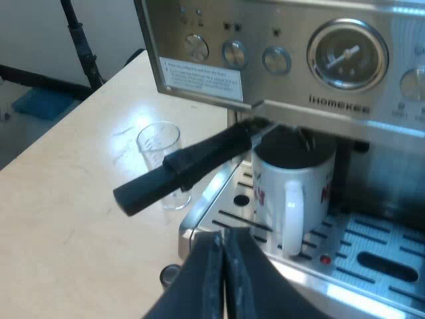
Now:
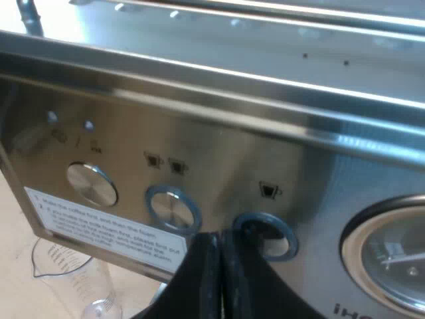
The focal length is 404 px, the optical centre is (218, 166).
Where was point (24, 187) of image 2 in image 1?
[159, 57]
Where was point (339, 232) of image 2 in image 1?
[305, 50]
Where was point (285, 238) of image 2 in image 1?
[284, 60]
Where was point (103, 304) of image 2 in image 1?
hidden
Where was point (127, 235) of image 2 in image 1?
[211, 78]
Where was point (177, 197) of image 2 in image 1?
[237, 45]
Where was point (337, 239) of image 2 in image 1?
[305, 54]
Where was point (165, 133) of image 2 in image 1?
[232, 10]
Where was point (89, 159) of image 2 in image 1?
[197, 31]
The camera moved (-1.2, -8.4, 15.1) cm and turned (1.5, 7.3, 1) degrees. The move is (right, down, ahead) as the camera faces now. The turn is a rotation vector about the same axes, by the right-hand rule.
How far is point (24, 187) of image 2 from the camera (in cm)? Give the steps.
Match in image 1: (159, 57)
Lens distortion: small
Without the rotation = (159, 57) rotated by (-1.5, -7.3, -1) degrees = (104, 67)
Shift in y = 67 - 187 = -120 px
Pixels from centre = 67 - 166 = -99 px
Depth = (focal length × move down - pixels from centre × move ahead) / shift = (404 × (-8.4) - (-99) × 15.1) / (-120) = (-3393.6 - (-1494.9)) / (-120) = -1898.7 / (-120) = 15.8 cm
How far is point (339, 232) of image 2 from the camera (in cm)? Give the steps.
Match in image 1: (305, 50)
Lens distortion: small
Without the rotation = (305, 50) rotated by (-1.5, -7.3, -1) degrees = (250, 62)
Shift in y = 62 - 232 = -170 px
Pixels from centre = 62 - 166 = -104 px
Depth = (focal length × move down - pixels from centre × move ahead) / shift = (404 × (-8.4) - (-104) × 15.1) / (-170) = (-3393.6 - (-1570.4)) / (-170) = -1823.2 / (-170) = 10.7 cm
